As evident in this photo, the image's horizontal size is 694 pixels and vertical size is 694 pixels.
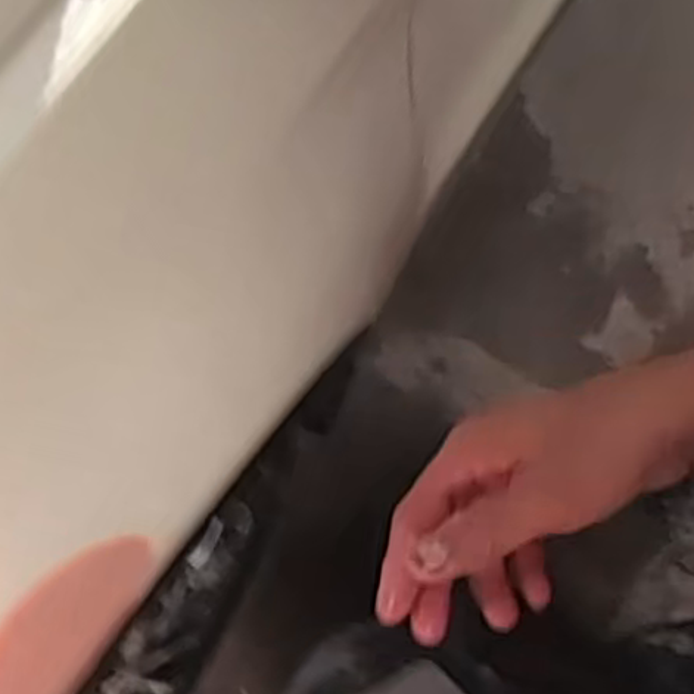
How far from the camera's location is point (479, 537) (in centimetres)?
45.3

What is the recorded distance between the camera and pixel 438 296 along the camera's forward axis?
1567 mm

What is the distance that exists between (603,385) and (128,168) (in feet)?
0.986

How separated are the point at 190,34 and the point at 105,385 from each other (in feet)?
0.731

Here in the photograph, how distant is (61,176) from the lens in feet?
1.936

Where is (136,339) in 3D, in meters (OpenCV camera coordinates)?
(-0.137, -0.005, 0.658)

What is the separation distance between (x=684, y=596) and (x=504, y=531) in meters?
0.971

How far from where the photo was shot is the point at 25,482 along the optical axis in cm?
66.2

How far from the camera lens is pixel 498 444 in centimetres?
47.2

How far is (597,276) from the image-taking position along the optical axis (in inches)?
63.03

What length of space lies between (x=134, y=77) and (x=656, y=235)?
4.175ft

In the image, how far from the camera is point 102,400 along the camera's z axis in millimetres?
661

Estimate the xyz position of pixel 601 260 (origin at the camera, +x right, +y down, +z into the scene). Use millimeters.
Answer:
(376, -126, 1620)

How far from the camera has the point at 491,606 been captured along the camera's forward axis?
503 mm

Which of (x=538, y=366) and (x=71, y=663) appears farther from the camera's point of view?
(x=538, y=366)

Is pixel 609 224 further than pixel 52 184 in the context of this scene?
Yes

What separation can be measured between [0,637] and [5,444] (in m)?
0.164

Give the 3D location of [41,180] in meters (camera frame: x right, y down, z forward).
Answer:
(-0.177, -0.096, 0.588)

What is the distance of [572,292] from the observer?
159.0cm

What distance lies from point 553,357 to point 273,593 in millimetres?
541

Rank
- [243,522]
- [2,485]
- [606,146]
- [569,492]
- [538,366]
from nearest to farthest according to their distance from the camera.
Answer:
[569,492], [2,485], [243,522], [538,366], [606,146]

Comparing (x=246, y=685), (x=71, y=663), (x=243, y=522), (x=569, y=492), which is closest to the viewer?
(x=569, y=492)

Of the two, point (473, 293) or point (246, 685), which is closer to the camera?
point (246, 685)
